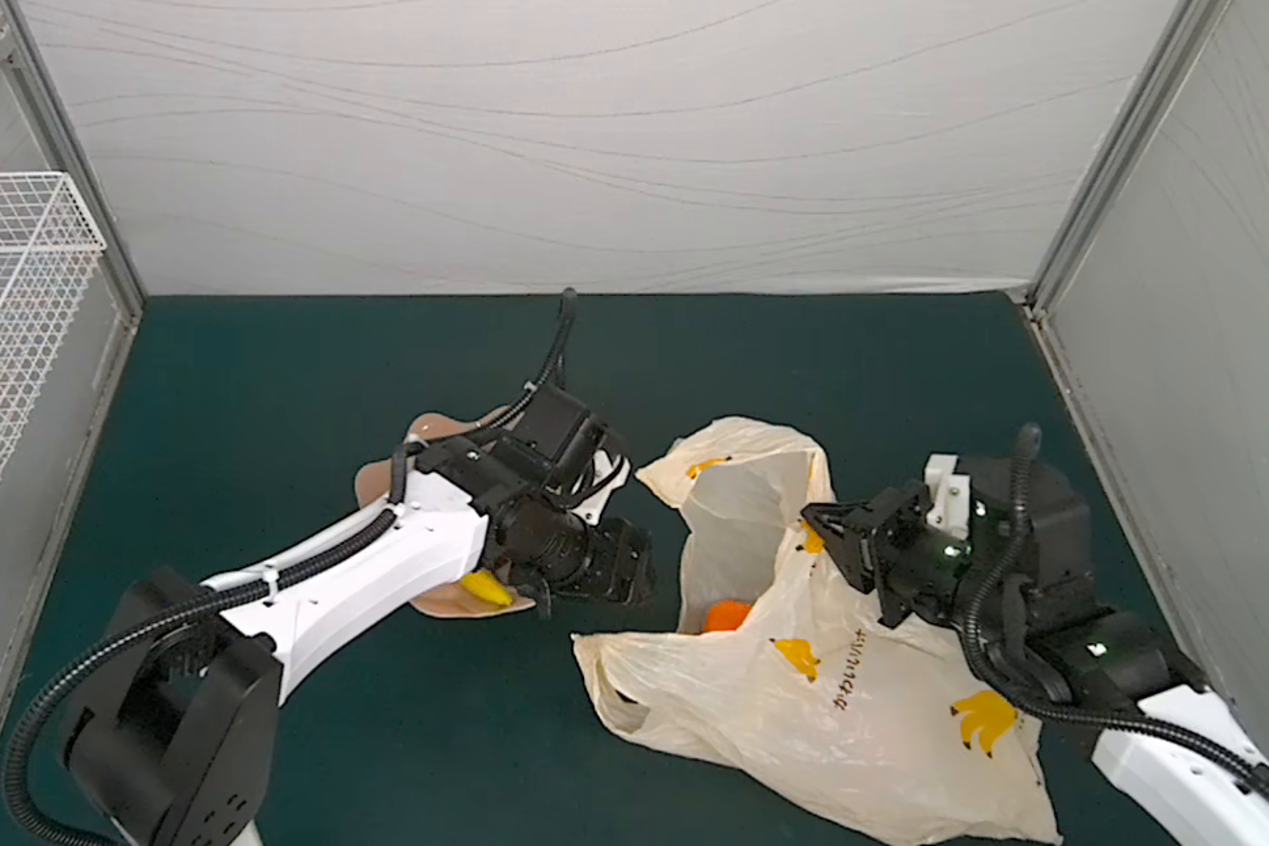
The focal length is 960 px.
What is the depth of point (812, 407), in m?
1.171
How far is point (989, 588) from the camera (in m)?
0.601
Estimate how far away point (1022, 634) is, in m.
0.594
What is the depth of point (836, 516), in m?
0.770
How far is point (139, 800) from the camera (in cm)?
45.9
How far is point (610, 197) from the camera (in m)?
1.176
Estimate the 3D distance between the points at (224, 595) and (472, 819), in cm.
52.0
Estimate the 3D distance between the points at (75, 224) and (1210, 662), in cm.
116.1
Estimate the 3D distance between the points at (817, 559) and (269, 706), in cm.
45.4
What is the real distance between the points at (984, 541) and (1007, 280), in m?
0.792
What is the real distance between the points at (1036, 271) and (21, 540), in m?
1.283
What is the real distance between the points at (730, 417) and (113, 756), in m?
0.567
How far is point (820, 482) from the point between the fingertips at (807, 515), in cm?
2.9
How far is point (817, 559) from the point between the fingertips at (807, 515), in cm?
4.9
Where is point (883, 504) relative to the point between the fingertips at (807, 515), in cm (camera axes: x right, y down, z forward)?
3.1, -2.0, -9.2
